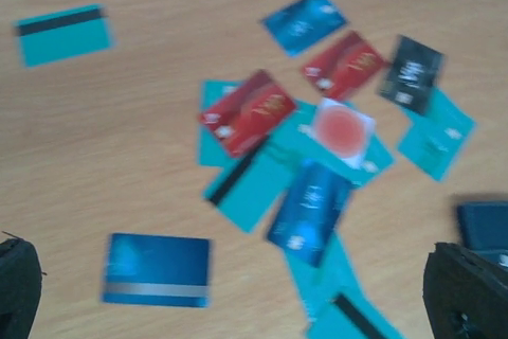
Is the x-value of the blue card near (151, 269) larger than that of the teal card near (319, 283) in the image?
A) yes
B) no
B
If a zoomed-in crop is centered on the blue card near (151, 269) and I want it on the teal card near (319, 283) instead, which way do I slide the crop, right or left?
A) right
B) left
A
